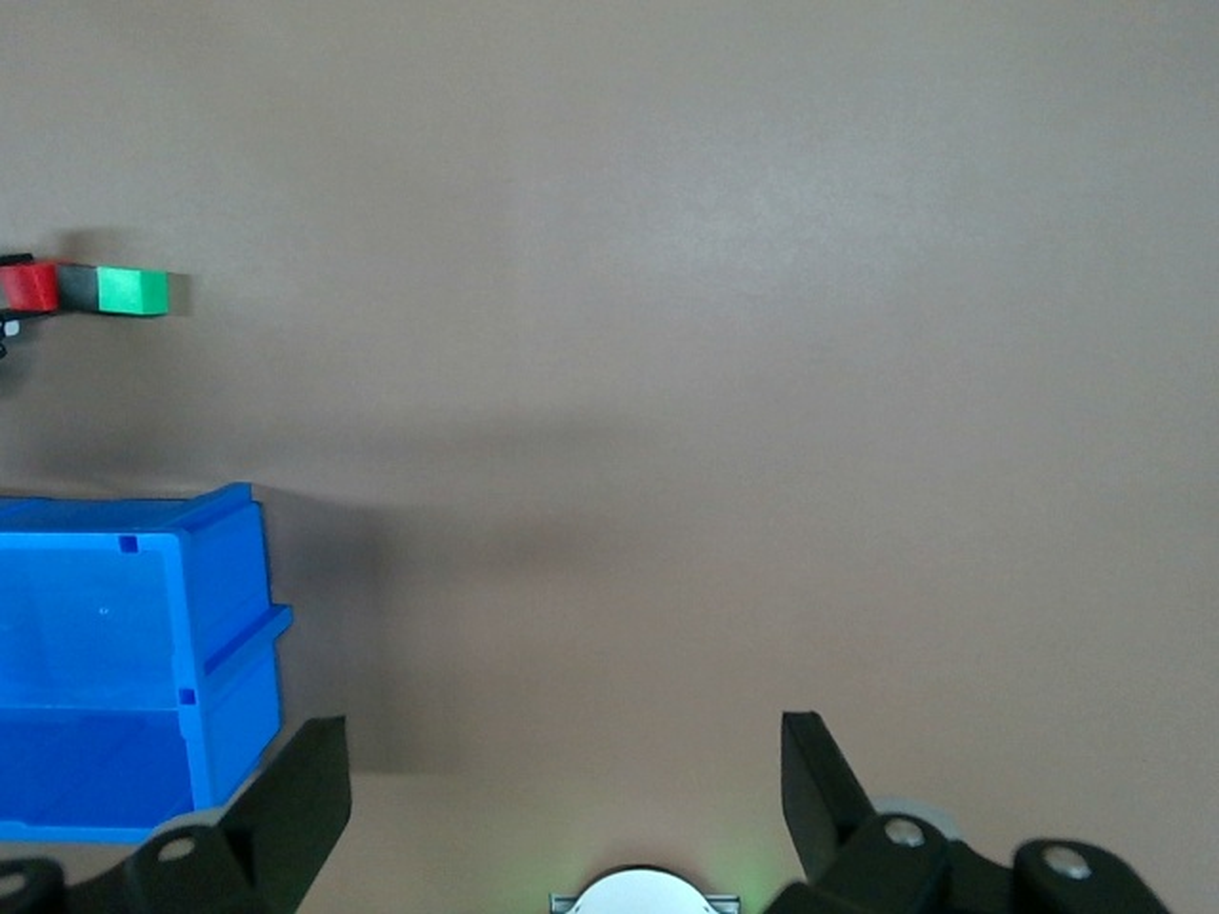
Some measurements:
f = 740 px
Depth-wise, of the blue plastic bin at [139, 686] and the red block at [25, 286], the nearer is the red block.
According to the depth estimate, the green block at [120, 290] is 57 cm from the camera.
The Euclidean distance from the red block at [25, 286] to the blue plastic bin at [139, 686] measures 37 cm.
